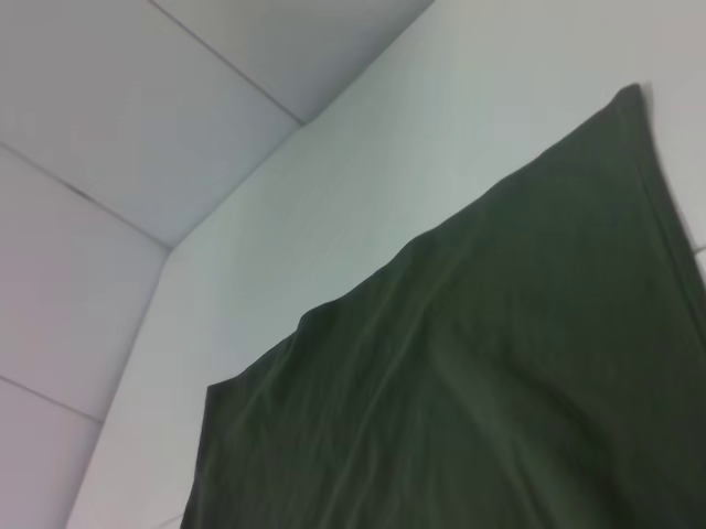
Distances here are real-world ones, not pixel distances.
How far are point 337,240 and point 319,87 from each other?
36.9cm

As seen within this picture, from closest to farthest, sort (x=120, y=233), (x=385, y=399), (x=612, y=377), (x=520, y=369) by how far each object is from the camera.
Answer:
(x=612, y=377) → (x=520, y=369) → (x=385, y=399) → (x=120, y=233)

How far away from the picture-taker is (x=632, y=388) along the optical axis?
1.120 feet

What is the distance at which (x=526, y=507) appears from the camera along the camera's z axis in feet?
1.159

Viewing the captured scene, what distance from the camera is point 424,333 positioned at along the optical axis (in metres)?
0.506

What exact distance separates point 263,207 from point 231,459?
1.501 ft

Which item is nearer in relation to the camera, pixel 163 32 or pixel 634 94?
pixel 634 94

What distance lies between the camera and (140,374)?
1.029m

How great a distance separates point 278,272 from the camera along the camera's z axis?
81.3 cm

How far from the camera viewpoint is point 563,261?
1.413 feet

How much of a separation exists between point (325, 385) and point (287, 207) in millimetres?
392

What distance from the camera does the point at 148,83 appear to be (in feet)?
3.356

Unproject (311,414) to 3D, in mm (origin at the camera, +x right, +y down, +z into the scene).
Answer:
(-40, 125, 569)

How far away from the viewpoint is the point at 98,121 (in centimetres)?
108.2

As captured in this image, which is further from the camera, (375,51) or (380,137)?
(375,51)

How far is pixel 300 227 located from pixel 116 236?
1.771ft

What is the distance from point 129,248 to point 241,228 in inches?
12.62

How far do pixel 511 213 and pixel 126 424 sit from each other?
68.4 cm

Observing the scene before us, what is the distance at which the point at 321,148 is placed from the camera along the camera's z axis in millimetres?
940

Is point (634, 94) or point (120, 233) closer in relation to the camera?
point (634, 94)

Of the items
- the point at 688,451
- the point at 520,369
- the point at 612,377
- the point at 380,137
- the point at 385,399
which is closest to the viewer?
the point at 688,451

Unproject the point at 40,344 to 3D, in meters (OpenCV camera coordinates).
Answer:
(-0.496, 0.118, 1.050)

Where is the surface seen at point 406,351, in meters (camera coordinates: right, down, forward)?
(0.036, 0.063, 0.511)
